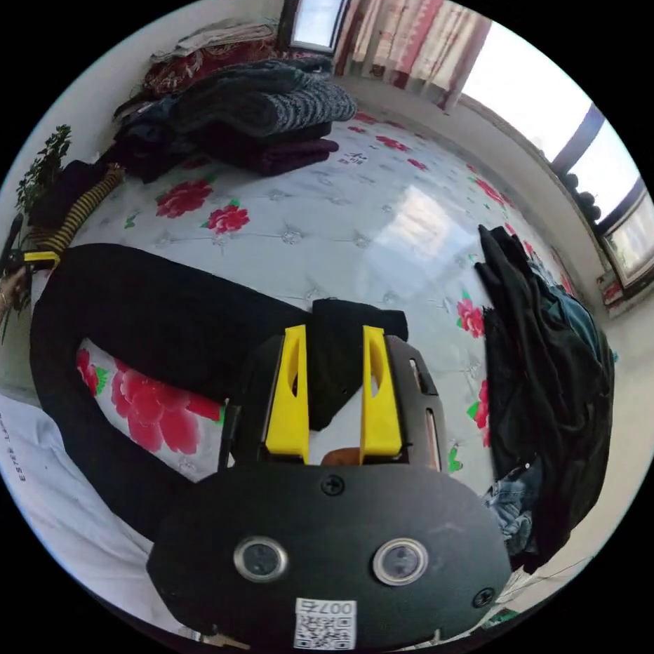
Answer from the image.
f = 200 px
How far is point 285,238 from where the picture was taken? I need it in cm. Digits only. 43.0
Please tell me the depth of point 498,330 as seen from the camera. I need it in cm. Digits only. 42.7
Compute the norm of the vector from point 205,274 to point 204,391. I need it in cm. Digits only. 23.8
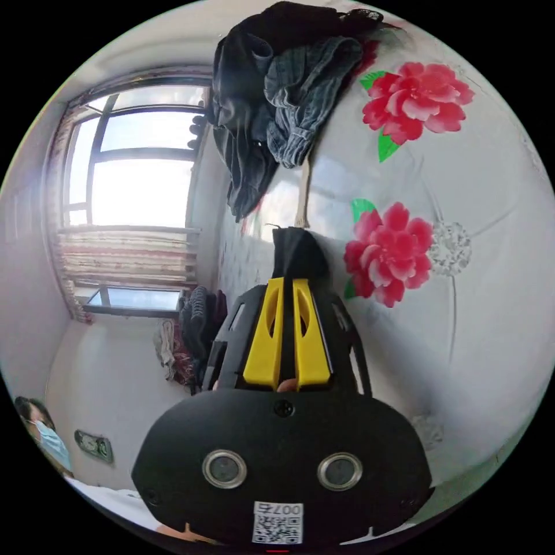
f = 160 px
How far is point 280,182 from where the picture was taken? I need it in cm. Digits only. 39.5
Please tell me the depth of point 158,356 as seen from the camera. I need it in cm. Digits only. 216.4
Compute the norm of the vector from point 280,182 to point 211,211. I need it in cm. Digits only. 239.1
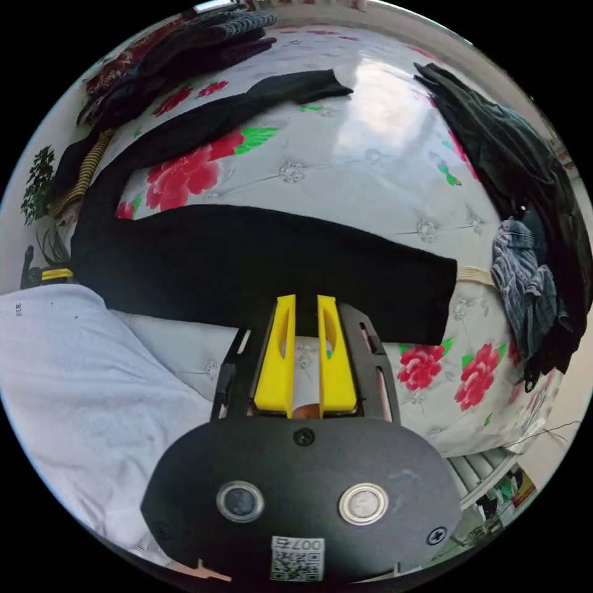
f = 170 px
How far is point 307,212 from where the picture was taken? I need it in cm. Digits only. 26.7
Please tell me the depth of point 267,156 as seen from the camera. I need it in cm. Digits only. 26.8
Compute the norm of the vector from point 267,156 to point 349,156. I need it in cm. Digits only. 16.2
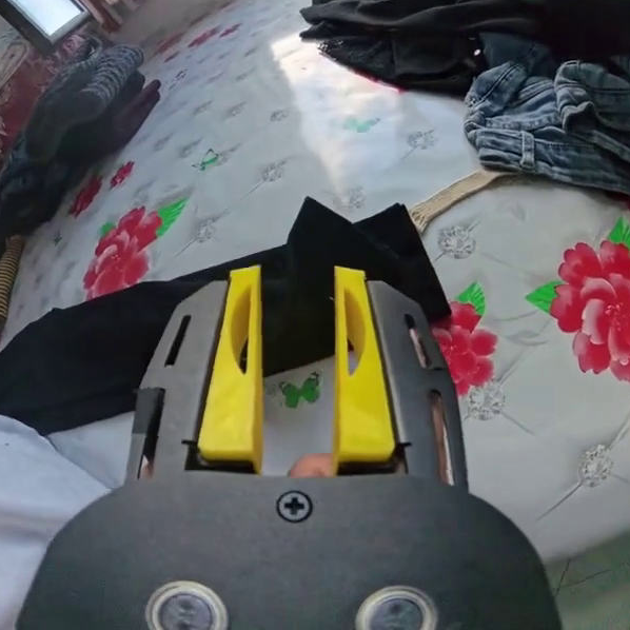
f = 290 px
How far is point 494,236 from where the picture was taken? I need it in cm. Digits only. 31.8
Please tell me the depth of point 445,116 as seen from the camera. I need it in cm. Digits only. 39.8
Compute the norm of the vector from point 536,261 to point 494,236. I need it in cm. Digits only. 6.0
